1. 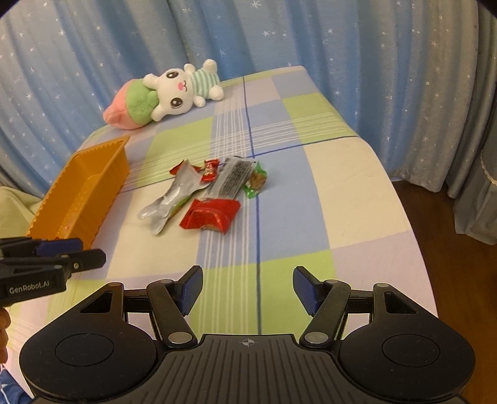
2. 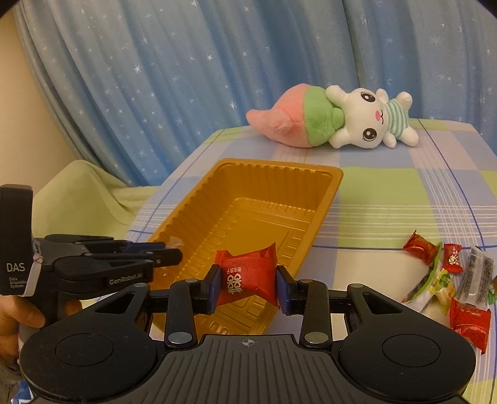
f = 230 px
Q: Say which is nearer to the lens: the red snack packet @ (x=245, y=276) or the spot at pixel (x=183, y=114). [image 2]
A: The red snack packet @ (x=245, y=276)
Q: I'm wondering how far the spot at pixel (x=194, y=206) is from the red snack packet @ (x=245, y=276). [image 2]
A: Around 24.0 cm
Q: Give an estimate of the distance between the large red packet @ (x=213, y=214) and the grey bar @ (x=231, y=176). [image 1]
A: Around 6.6 cm
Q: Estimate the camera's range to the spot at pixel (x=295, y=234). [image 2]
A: Around 31.4 cm
